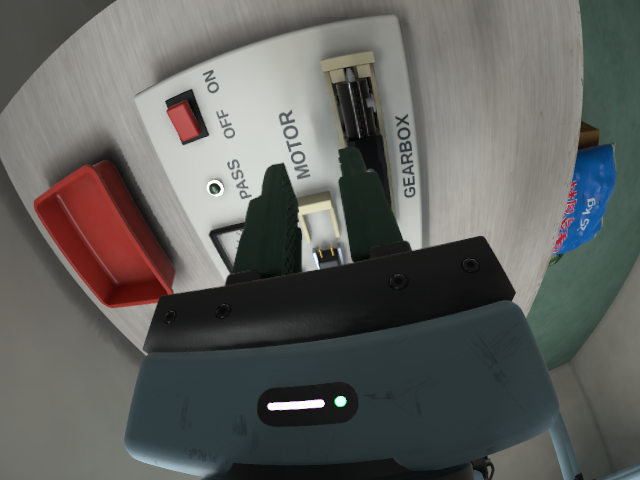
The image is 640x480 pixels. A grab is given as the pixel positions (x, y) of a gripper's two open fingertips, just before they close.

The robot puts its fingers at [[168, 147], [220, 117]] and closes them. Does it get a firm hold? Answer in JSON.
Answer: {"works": true}

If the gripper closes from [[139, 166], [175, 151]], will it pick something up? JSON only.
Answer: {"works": false, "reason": "misses"}

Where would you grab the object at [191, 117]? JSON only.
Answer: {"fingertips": [[165, 129], [209, 108]]}

